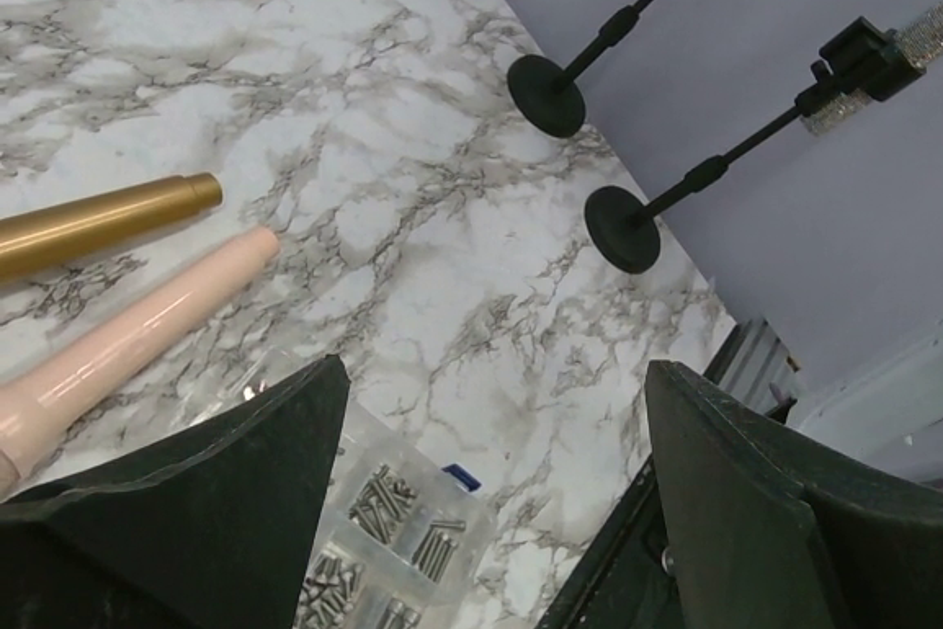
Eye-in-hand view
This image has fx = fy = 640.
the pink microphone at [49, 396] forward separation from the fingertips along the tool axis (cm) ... 8.8
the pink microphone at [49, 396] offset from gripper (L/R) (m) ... left 0.238
